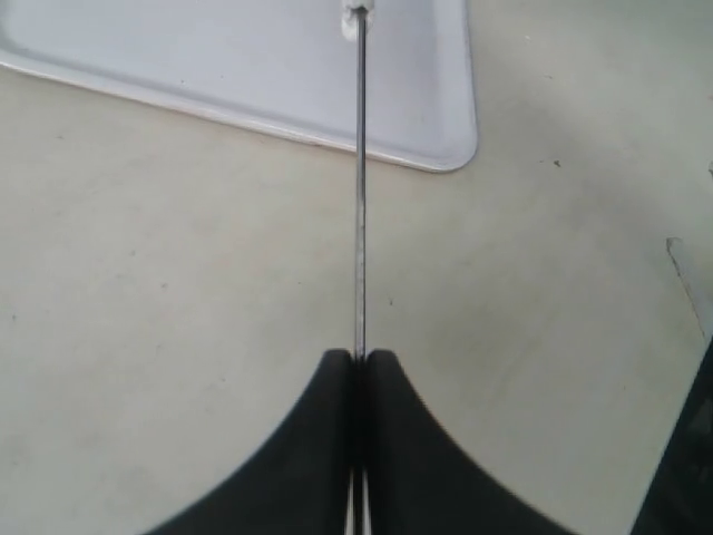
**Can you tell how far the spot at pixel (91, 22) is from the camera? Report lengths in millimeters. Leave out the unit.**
258

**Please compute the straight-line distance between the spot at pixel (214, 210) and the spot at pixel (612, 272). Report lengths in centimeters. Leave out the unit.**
24.5

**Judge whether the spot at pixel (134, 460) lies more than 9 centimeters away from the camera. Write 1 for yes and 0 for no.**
1

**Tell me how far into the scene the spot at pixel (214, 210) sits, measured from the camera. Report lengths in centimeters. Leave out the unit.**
25.1

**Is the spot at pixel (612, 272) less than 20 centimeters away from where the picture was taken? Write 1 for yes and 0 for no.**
0

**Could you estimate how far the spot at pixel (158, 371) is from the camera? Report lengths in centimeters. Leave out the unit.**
21.6

